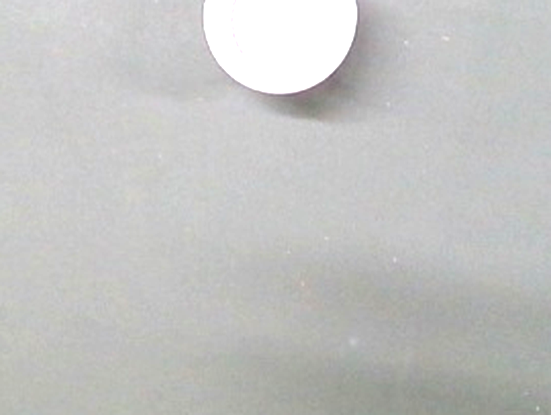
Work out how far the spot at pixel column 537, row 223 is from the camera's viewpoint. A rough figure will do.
About 580 mm

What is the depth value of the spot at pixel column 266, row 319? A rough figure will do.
About 605 mm

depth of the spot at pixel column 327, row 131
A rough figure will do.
About 575 mm

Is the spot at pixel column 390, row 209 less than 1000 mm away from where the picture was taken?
Yep

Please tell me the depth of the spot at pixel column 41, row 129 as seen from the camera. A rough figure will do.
About 586 mm

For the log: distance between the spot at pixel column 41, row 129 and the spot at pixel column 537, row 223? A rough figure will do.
About 371 mm

